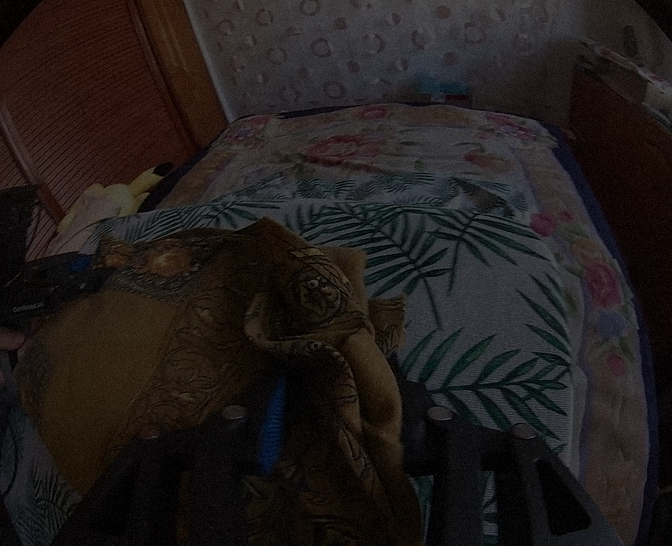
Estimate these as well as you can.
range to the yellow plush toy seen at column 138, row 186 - 0.71 metres.
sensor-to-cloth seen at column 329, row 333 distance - 0.10 metres.
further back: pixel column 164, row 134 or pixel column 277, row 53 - Pixel column 277, row 53.
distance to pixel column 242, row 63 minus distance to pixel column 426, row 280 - 1.38 metres.
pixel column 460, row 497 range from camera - 0.04 metres.
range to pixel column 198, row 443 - 0.06 metres.
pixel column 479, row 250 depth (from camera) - 0.20 metres.
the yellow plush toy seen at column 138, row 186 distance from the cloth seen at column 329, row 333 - 0.90 metres.
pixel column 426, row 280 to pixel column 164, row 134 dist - 1.28 metres.
